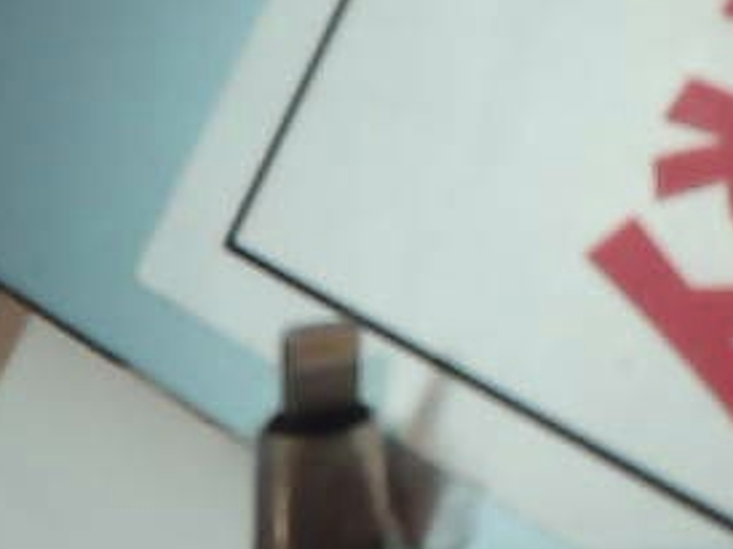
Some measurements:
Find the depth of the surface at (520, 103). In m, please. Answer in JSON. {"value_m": 0.099}
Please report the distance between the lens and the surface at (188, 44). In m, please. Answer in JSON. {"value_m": 0.121}
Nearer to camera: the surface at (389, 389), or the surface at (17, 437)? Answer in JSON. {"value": "surface at (389, 389)"}
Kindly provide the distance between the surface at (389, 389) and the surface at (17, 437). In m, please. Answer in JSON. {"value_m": 0.069}
